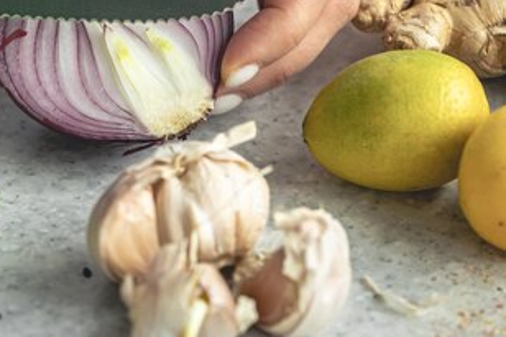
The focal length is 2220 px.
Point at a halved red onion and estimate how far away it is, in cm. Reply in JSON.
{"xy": [114, 55], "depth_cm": 74.2}
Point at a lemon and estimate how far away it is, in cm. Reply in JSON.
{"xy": [396, 120], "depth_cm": 71.1}
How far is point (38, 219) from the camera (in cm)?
71.4
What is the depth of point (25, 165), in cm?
74.7
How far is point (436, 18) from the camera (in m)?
0.793
